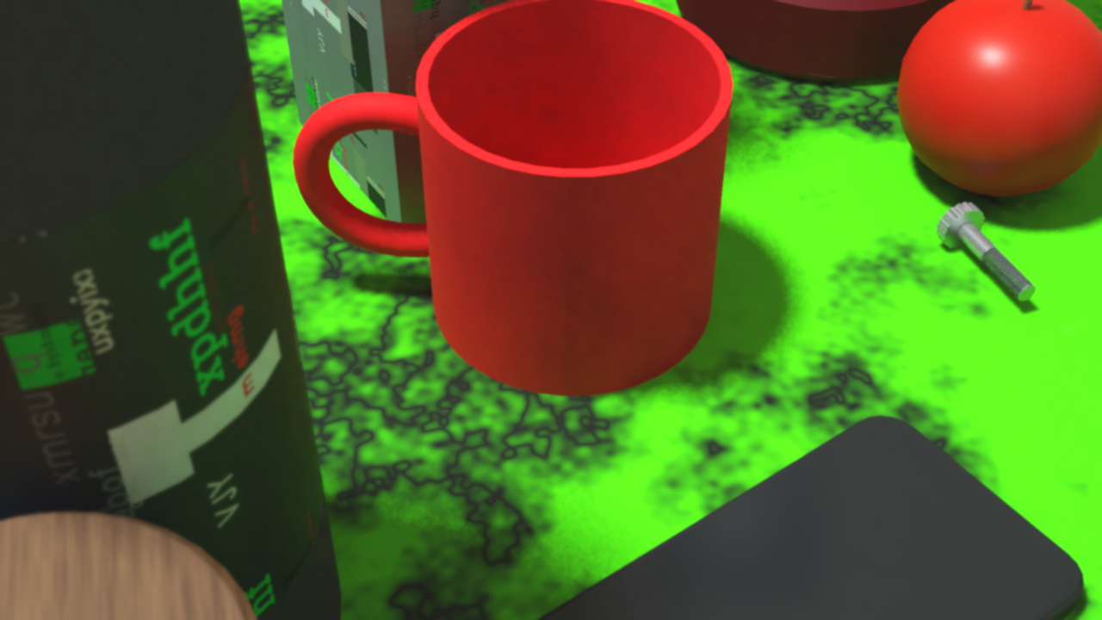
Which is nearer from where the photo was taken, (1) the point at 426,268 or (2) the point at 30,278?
(2) the point at 30,278

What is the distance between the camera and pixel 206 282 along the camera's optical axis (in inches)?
9.66

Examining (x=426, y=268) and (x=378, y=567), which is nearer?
(x=378, y=567)

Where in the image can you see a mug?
[548, 236]

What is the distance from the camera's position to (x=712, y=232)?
1.295 ft

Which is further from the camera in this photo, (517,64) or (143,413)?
(517,64)

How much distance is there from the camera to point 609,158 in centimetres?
44.4

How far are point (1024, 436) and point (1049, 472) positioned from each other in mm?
13

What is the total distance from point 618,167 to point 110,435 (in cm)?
15.0

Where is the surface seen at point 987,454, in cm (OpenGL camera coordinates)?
(11.5, -3.8, -38.9)

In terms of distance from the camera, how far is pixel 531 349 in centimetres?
39.4

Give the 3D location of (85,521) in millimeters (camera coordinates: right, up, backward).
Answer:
(-76, -35, -242)

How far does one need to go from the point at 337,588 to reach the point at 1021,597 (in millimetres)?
161

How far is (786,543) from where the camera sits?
1.172 feet

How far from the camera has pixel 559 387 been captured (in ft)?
1.319

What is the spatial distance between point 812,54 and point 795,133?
0.031 meters

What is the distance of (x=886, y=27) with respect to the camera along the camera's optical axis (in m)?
0.493

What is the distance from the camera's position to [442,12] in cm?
40.9
